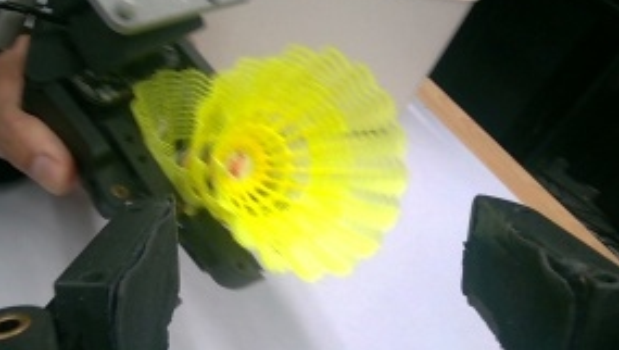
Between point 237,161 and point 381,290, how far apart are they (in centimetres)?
19.6

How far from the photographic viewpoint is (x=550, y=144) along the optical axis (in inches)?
62.28

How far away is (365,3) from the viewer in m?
0.338

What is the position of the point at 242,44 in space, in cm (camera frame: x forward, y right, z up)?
(32.4, -4.6, 8.9)

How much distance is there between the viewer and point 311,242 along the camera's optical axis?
0.518 ft

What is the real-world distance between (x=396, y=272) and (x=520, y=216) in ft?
0.875

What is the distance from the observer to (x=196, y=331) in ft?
0.834

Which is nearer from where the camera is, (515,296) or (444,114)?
(515,296)

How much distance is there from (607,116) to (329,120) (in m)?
1.782

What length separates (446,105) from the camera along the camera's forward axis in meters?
0.620

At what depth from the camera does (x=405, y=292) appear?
335 mm

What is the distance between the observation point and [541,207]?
513mm

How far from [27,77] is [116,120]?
0.116ft

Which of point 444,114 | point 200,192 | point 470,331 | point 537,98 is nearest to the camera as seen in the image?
point 200,192

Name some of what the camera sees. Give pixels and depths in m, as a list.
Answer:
- shuttlecocks (300, 164): 0.167 m

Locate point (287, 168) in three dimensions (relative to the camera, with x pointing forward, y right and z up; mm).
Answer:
(168, -8, 2)

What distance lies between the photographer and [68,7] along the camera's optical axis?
0.173 m

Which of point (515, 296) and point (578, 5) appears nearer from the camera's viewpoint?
point (515, 296)
